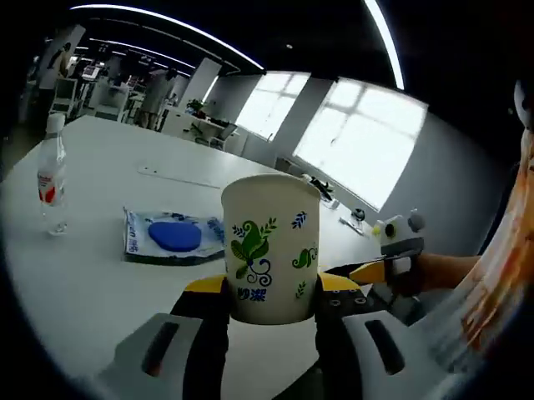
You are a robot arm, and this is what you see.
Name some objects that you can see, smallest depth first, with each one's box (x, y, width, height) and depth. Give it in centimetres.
- wet wipes package: [124, 208, 100, 58], 24.5 cm
- office chair: [194, 123, 43, 28], 301.0 cm
- green potted plant: [186, 99, 20, 20], 304.4 cm

